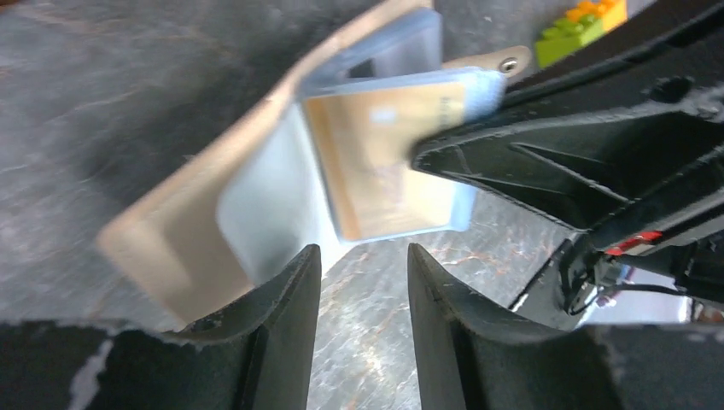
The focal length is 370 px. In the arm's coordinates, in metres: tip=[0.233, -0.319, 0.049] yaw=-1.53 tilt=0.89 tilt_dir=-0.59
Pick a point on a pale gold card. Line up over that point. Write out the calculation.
Pale gold card: at (390, 200)
Spot straight below the gripper: (329, 237)
Error right in the image ≈ 0.019 m
Error up in the image ≈ 0.018 m
Image right, in the arm's axes = (cos(yaw), sin(yaw)) = (cos(-1.53), sin(-1.53)) = (0.041, -0.999)
Image up, in the arm's axes = (-sin(yaw), cos(yaw)) = (0.999, 0.041)
Move = error right × image right + error up × image up = 0.019 × (0.041, -0.999) + 0.018 × (0.999, 0.041) = (0.019, -0.018) m
New position = tip + move = (0.233, -0.319) + (0.019, -0.018) = (0.252, -0.337) m
Length of the move = √(0.019² + (-0.018)²) = 0.026 m
Lined up already (within 0.02 m)? 0.026 ≥ 0.02, so no
